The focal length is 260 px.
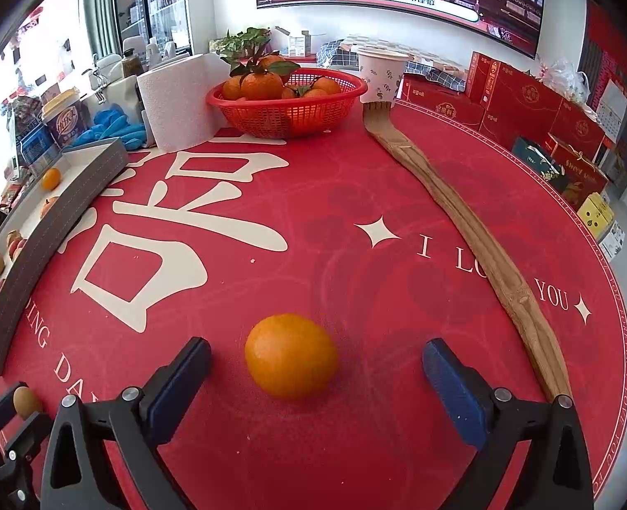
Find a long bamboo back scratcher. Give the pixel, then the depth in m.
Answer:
(478, 240), 0.144 m

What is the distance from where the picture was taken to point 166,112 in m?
0.193

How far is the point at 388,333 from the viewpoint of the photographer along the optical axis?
0.381 feet

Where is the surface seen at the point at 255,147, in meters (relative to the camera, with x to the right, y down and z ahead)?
(-0.055, -0.103, 0.226)

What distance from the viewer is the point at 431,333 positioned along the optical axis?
11.5 centimetres

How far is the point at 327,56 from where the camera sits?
1.140 m

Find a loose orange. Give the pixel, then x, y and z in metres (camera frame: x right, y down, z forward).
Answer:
(290, 355), at (-0.008, 0.034, 0.082)

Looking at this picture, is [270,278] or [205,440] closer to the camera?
[205,440]

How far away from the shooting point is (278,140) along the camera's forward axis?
9.20 inches

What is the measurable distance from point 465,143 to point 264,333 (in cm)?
31.7

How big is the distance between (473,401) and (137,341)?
157 mm

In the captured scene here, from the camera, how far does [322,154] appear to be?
0.216 meters

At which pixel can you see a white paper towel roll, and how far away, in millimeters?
[177, 104], 192 millimeters

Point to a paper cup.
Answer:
(381,77)

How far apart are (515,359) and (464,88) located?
1.548 metres

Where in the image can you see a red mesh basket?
(288,111)

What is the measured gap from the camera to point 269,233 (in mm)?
156

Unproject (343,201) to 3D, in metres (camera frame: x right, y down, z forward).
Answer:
(0.021, -0.037, 0.175)

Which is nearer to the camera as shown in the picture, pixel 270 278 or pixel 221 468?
pixel 221 468

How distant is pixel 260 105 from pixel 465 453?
26.1cm

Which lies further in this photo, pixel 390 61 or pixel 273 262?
pixel 390 61

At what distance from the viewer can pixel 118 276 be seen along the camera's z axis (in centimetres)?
13.7
